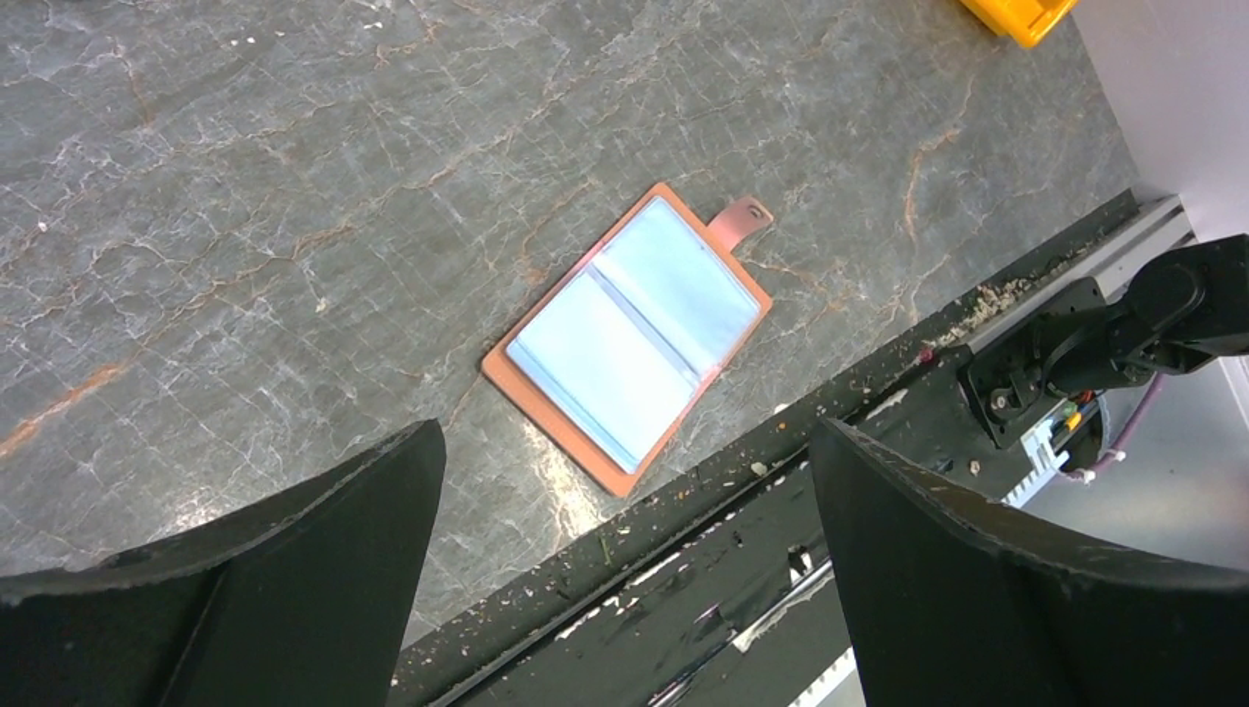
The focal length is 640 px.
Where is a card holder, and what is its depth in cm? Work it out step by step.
Location: (634, 336)
Endpoints: (584, 255), (715, 378)
Span in the image = √((715 - 584)² + (378 - 255)²) = 180 px
Physical span ≈ 10.3 cm
Depth = focal length · physical span / span in the image = 640 · 10.3 / 180 = 36.6 cm
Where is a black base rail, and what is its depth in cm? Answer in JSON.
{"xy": [709, 560], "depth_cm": 36.2}
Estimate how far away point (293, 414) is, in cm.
28.5
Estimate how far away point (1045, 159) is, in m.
0.561
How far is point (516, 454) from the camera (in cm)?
32.5
